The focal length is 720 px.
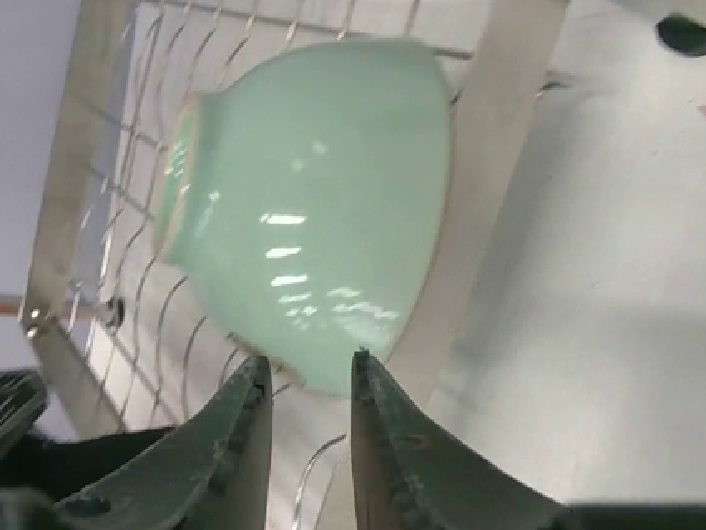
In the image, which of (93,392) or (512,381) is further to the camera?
(93,392)

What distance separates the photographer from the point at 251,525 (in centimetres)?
9.6

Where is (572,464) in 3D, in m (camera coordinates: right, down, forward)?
(0.074, 0.068, 0.247)

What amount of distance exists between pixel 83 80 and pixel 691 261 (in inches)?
16.39

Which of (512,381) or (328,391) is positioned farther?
(512,381)

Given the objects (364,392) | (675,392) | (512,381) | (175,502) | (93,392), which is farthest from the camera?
(93,392)

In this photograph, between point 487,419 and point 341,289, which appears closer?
point 341,289

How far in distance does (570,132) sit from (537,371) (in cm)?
8.6

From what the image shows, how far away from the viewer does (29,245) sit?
0.625m

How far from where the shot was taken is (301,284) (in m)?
0.202

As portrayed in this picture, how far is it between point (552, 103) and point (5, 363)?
1.817 ft

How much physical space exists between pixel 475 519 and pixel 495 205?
0.510 feet

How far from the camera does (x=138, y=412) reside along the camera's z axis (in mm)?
429

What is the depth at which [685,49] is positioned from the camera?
0.737 ft

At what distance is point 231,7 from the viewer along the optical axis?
14.59 inches

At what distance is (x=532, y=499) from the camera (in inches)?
3.02

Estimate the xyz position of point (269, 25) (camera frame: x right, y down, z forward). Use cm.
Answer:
(-4.0, -11.4, 33.8)

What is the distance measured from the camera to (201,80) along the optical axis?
39.0 centimetres

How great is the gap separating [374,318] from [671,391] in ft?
0.319

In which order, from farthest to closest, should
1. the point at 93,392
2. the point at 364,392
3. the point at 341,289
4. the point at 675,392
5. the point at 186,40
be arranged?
the point at 93,392 > the point at 186,40 > the point at 675,392 > the point at 341,289 > the point at 364,392

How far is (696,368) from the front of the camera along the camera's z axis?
218 mm

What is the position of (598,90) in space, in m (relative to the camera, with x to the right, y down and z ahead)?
(0.083, -0.060, 0.251)

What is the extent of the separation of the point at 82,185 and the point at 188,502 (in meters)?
0.477
